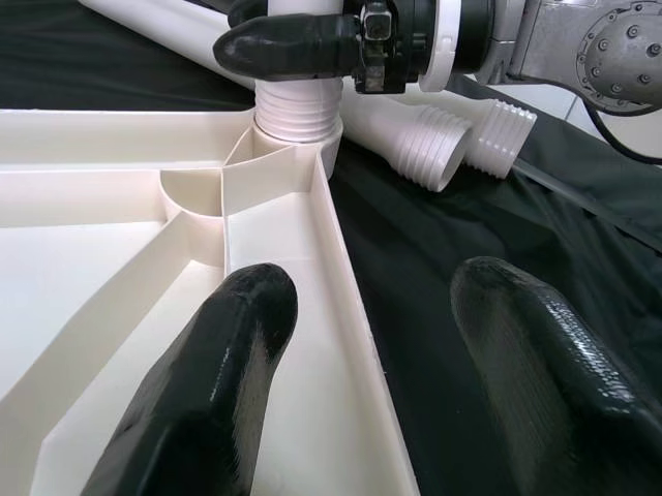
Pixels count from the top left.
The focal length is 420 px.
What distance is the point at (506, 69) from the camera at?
Roughly 208mm from the viewpoint.

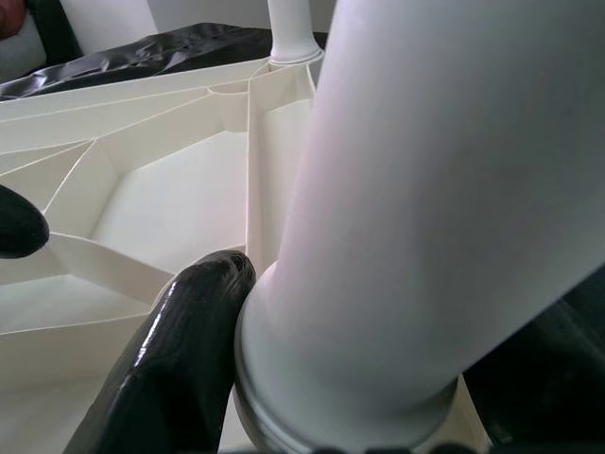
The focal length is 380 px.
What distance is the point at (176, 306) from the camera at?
Roughly 64mm from the viewpoint.

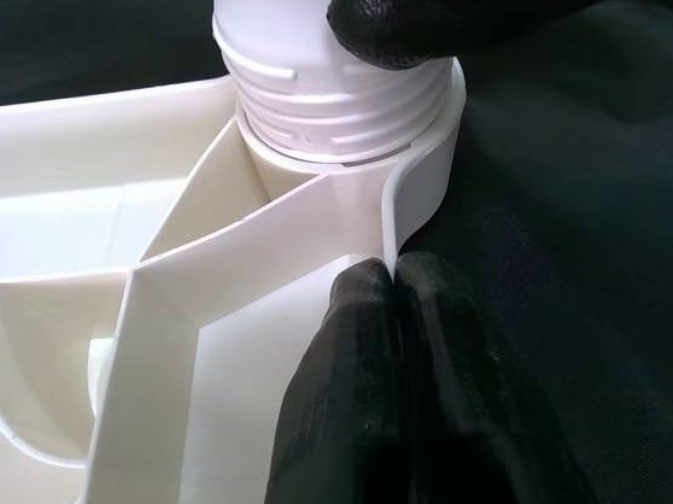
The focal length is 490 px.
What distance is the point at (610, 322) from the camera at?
Roughly 130mm from the viewpoint.

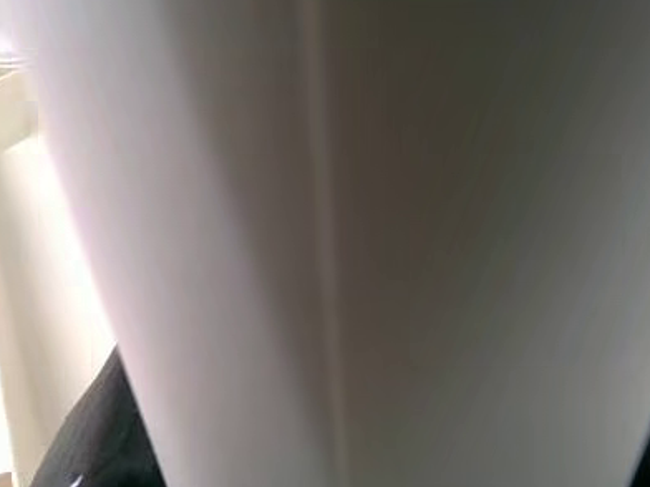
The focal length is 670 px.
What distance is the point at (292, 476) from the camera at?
Roughly 62mm from the viewpoint.

